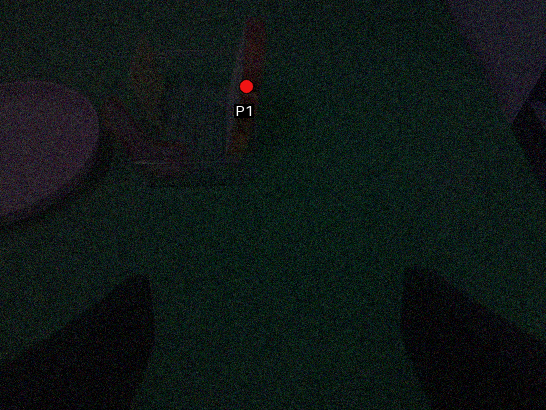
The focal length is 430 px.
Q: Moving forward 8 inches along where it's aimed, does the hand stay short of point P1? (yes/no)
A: Yes
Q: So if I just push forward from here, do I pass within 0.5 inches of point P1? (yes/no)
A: No
